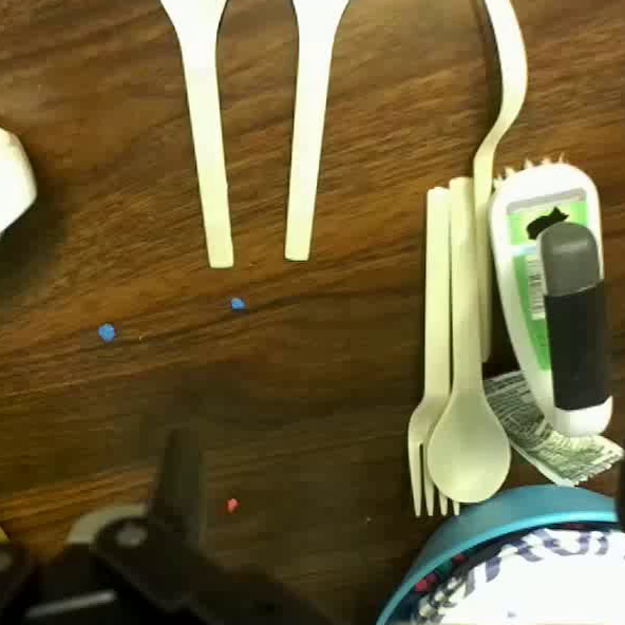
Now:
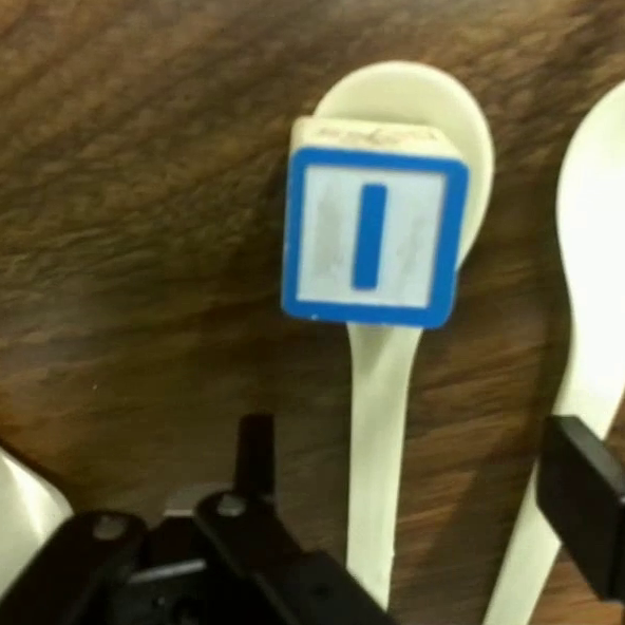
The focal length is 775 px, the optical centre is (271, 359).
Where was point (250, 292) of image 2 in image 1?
[120, 18]
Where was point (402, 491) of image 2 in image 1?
[225, 147]
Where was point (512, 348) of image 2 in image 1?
[273, 43]
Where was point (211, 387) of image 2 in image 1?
[105, 83]
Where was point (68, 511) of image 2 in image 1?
[30, 174]
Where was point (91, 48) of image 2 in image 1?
out of view
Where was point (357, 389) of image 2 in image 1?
[187, 76]
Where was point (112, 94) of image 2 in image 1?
out of view
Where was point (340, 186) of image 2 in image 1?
out of view
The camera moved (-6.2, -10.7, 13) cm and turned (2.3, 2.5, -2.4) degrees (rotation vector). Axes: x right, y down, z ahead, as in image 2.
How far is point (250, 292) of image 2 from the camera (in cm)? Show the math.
Same point in image 1: (120, 18)
Lens distortion: small
Corrected for the turn = (120, 18) rotated by (-2.3, -2.5, 2.4) degrees = (101, 45)
Disparity in y = 45 - 292 = -247 px
Pixels from centre = 45 - 359 = -314 px
Depth = (focal length × move down - pixels from centre × move ahead) / disparity = (775 × (-10.7) - (-314) × 13) / (-247) = (-8292.5 - (-4082)) / (-247) = -4210.5 / (-247) = 17.0 cm
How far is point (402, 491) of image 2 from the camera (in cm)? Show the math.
Same point in image 1: (225, 147)
Lens distortion: small
Corrected for the turn = (225, 147) rotated by (-2.3, -2.5, 2.4) degrees = (200, 177)
Disparity in y = 177 - 491 = -314 px
Pixels from centre = 177 - 359 = -182 px
Depth = (focal length × move down - pixels from centre × move ahead) / disparity = (775 × (-10.7) - (-182) × 13) / (-314) = (-8292.5 - (-2366)) / (-314) = -5926.5 / (-314) = 18.9 cm
